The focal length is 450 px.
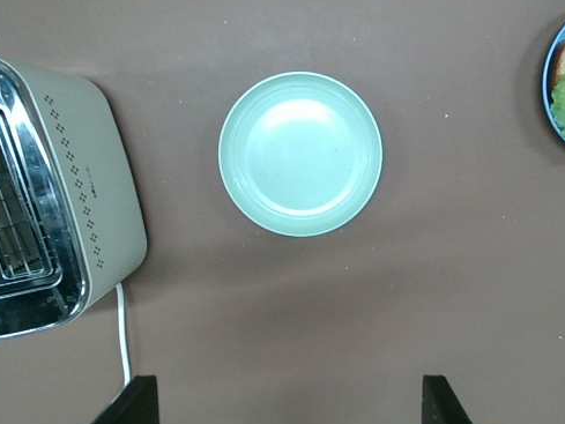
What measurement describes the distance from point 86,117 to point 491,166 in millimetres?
480

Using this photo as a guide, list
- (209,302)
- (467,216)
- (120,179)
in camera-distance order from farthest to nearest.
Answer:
(209,302)
(467,216)
(120,179)

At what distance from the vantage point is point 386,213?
57.3 cm

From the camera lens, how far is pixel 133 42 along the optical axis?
55.1 centimetres

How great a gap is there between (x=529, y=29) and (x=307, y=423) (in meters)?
0.60

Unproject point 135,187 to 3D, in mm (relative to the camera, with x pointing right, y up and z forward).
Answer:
(-184, 31, 582)

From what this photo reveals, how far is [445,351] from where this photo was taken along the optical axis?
23.72 inches

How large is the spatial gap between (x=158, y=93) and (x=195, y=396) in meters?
0.41

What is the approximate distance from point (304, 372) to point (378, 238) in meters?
0.21

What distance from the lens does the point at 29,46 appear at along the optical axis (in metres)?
0.56

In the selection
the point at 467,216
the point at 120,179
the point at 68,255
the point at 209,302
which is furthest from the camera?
the point at 209,302

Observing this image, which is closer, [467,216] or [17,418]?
[467,216]

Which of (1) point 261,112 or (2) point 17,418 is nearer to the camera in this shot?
(1) point 261,112

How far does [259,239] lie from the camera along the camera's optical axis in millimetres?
588

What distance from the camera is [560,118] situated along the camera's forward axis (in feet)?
1.69

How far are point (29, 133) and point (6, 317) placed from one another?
6.63 inches

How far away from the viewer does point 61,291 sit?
1.377 ft

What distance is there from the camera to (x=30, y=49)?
21.99 inches

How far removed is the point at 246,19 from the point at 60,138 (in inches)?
10.07

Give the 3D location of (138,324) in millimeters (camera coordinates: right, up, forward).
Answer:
(-193, -151, 616)

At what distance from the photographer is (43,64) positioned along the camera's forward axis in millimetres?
561

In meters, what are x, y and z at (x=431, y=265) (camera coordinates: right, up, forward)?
(0.199, -0.071, 0.582)

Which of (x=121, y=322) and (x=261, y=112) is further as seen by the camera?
(x=121, y=322)
